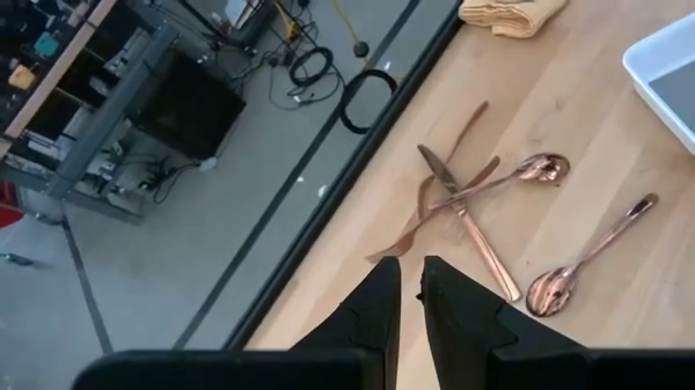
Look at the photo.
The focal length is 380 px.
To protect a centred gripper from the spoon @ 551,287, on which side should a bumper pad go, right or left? right
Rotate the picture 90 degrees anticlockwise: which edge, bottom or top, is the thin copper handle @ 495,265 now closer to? top
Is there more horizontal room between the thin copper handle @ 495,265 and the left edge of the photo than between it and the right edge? yes
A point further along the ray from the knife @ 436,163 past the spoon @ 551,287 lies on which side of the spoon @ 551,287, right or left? right
